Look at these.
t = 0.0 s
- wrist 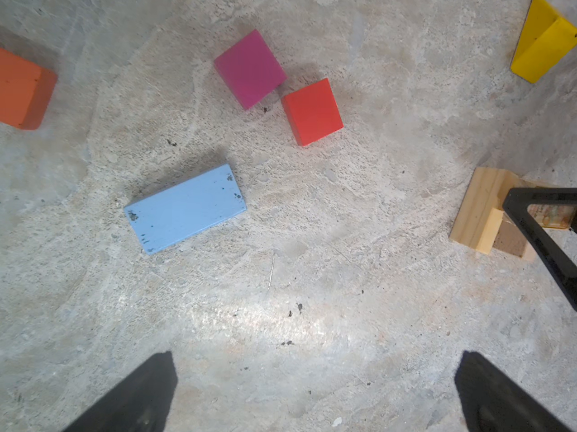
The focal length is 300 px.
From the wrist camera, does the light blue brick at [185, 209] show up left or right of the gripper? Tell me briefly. From what I can see, left.
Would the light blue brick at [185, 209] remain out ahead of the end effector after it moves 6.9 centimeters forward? yes
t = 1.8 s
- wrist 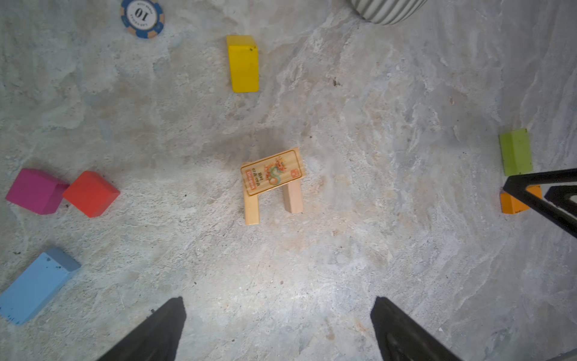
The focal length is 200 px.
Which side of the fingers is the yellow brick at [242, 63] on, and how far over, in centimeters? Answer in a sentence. I'd say 3.4 centimeters left.
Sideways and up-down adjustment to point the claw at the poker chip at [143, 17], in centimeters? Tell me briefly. Approximately 13.5 centimeters left and 14.5 centimeters up.
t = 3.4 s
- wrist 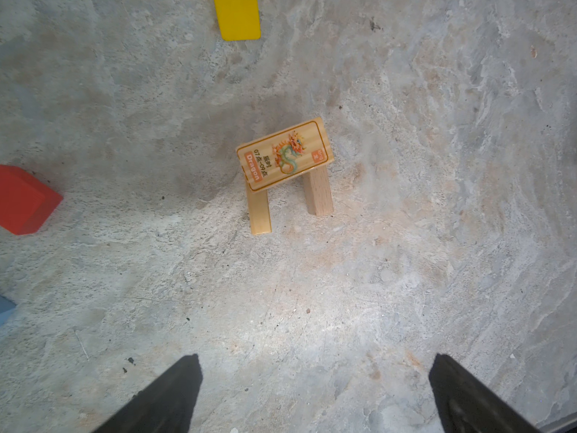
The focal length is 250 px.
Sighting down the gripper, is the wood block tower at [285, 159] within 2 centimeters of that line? no
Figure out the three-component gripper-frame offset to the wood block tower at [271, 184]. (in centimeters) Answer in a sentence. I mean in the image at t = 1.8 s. The wood block tower at [271, 184] is 0.5 centimeters left, 0.7 centimeters up and 11.5 centimeters forward.
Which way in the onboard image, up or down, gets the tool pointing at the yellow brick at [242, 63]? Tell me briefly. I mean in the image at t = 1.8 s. Up in the wrist-cam view.
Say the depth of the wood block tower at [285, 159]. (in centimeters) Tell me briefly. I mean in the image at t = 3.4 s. Close to 16.2 centimeters.
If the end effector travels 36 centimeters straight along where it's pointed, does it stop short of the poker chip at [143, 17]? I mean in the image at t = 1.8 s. no
